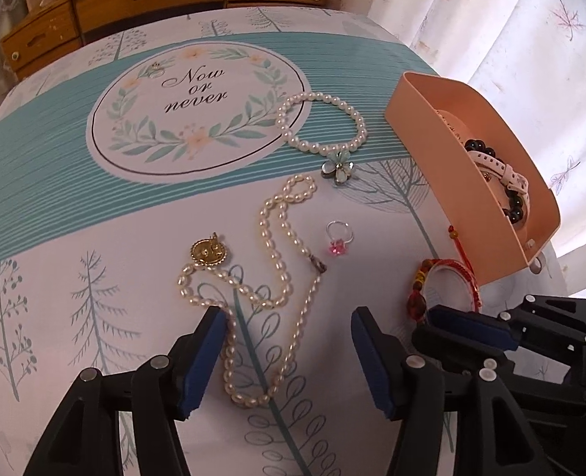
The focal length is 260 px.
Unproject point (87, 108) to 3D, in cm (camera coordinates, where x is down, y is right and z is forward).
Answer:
(-12.5, -19.6, 16.7)

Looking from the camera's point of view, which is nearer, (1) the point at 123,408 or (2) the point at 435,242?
(1) the point at 123,408

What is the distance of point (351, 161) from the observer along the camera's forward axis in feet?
0.586

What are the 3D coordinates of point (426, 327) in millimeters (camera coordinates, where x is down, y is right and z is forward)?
(48, 72, 121)

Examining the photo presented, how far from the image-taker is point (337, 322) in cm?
13.4

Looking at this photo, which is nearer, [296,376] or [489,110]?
[296,376]

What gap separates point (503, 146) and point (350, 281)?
0.234 metres

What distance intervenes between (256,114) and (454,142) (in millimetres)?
148

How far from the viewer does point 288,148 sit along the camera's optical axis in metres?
0.174

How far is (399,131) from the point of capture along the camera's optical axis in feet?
0.644

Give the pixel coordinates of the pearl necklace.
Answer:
[283, 276]

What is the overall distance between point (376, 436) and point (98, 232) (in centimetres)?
20.6

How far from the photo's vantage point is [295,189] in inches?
6.34

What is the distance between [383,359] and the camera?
0.260 feet

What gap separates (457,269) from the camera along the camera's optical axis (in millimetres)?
156

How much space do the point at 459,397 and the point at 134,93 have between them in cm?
29.8

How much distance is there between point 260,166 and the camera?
0.164 metres

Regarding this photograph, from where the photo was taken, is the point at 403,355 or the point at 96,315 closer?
the point at 403,355
